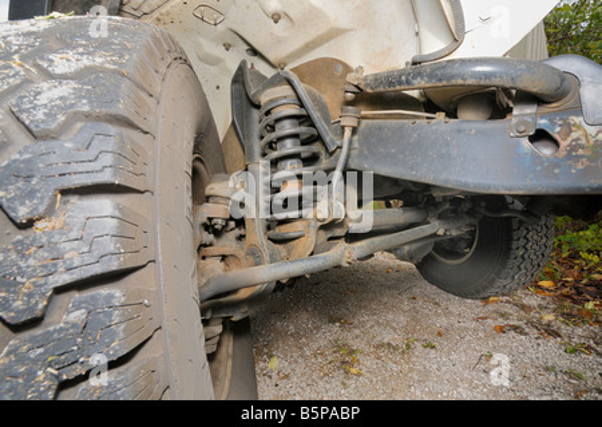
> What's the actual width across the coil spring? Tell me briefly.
My estimate is 0.126 meters.
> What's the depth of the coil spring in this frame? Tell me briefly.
About 0.791 meters from the camera.
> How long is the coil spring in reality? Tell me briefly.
Roughly 0.320 meters.
